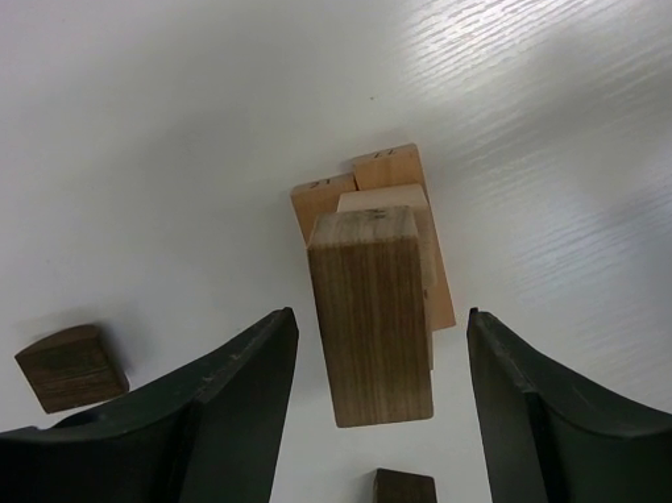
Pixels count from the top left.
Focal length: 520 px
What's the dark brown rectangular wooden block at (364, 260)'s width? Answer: The width across the dark brown rectangular wooden block at (364, 260) works out to 0.028 meters.
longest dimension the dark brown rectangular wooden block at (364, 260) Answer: The true length of the dark brown rectangular wooden block at (364, 260), not its pixel size, is 0.062 meters.
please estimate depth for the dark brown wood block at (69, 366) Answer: The image puts the dark brown wood block at (69, 366) at a depth of 0.207 meters.
